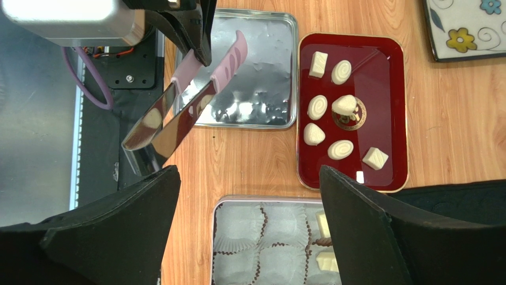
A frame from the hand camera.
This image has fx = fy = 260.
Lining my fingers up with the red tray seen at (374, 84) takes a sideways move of 8 in to the right.
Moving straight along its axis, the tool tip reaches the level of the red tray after 10 in.
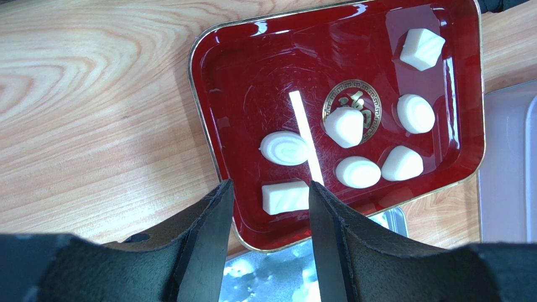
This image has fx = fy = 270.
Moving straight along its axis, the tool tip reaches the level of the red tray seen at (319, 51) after 5 in.
